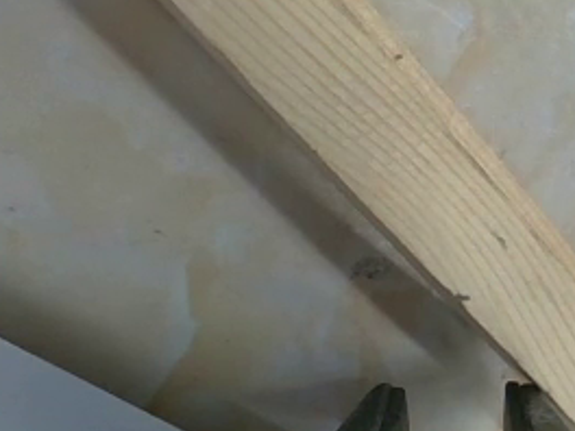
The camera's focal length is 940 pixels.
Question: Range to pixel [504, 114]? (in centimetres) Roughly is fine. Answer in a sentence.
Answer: Pixel [504, 114] sits 14 centimetres from the camera.

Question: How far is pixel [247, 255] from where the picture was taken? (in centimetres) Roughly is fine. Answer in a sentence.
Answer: From the viewpoint of this photo, pixel [247, 255] is 14 centimetres away.

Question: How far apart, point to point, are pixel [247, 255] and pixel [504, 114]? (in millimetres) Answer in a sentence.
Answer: The segment joining pixel [247, 255] and pixel [504, 114] has a length of 45 millimetres.

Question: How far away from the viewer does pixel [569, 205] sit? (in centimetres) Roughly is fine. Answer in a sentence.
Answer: In this image, the depth of pixel [569, 205] is roughly 15 centimetres.

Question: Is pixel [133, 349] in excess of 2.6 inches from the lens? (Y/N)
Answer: Y

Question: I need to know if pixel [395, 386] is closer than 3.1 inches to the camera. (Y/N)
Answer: N

